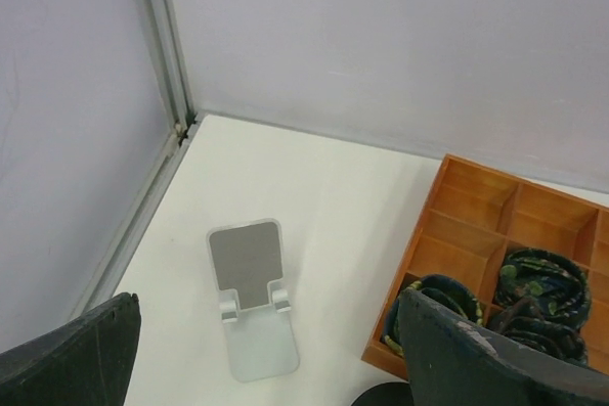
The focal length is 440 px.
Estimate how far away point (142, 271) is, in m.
0.491
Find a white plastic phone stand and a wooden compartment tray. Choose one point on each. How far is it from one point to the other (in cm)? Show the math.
White plastic phone stand: at (244, 245), depth: about 38.3 cm
Wooden compartment tray: at (491, 214), depth: about 52.6 cm
Offset across the image: about 28.8 cm
Depth offset = 52.6 - 38.3 = 14.3 cm
Total distance = sqrt(offset across the image^2 + depth offset^2) = sqrt(28.8^2 + 14.3^2) = 32.2 cm
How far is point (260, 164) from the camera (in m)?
0.573
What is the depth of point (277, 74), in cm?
55.0
